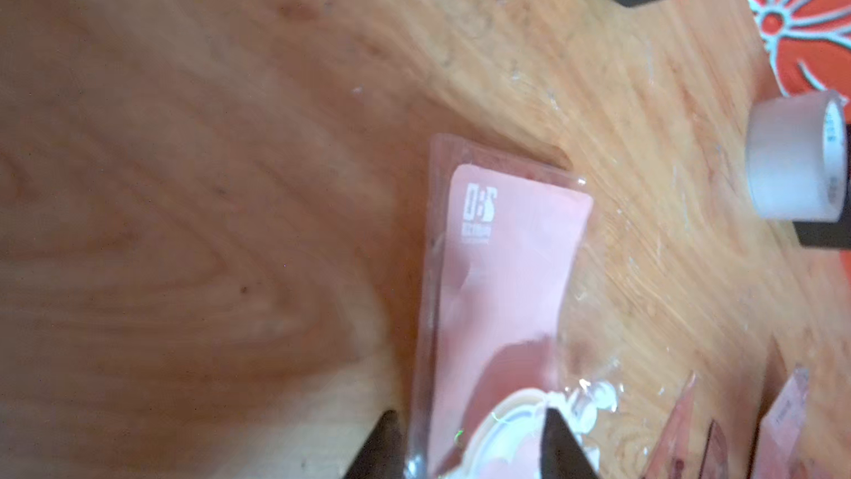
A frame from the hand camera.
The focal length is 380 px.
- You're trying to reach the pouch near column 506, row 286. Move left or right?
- Right.
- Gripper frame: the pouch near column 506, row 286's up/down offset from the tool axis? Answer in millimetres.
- Up by 3 millimetres.
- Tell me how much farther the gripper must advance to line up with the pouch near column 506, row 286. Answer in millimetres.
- Approximately 52 millimetres.
